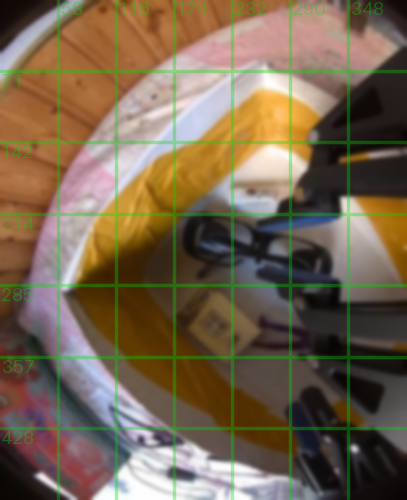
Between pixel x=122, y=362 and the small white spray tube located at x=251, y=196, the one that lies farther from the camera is the small white spray tube located at x=251, y=196.
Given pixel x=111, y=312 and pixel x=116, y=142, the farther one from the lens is pixel x=116, y=142.
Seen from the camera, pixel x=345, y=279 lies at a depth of 161 mm.
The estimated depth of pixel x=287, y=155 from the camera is 179 mm.
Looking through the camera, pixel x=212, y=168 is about 158 mm away.
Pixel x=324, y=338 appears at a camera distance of 62 mm.
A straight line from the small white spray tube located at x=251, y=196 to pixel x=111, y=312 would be 176 mm long.
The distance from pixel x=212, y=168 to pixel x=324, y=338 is 151 mm.
